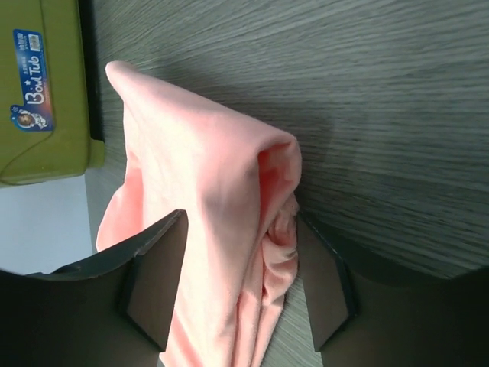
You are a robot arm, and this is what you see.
gripper approach offset of the pink cloth located at column 202, row 158 - 2.5 cm
